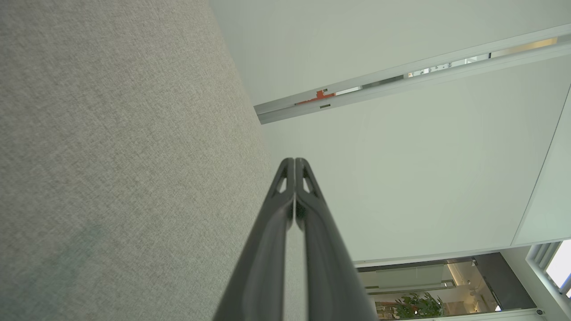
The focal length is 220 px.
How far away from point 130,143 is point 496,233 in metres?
1.429

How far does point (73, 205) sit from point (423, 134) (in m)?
0.871

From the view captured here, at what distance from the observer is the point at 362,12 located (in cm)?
57.3

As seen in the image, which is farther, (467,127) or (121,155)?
(467,127)

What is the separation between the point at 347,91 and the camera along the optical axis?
2.285 ft

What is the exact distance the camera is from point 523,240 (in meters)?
0.985

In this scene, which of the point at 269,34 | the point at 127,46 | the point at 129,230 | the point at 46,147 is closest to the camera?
the point at 46,147

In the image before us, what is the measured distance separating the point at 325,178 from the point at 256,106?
400 millimetres

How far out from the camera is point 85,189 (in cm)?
12.8

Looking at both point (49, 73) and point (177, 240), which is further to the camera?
point (177, 240)

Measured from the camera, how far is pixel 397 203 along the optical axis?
93.5 centimetres

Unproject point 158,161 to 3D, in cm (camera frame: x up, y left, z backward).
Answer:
(-0.7, 10.7, -18.0)

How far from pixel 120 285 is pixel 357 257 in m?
1.266

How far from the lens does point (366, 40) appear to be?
1.998 feet

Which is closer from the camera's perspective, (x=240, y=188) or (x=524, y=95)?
(x=240, y=188)

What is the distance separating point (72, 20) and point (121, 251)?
6.23 inches

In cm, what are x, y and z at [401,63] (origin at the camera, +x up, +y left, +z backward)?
(26.4, -33.9, -63.0)

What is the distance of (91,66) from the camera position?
143 millimetres

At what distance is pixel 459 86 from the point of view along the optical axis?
2.123 ft

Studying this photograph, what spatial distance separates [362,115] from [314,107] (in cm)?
16.5

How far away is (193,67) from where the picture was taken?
9.92 inches

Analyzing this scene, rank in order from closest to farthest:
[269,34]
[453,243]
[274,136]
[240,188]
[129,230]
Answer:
[129,230], [240,188], [269,34], [274,136], [453,243]

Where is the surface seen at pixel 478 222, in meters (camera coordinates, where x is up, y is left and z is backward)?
(-0.313, -0.868, -0.949)
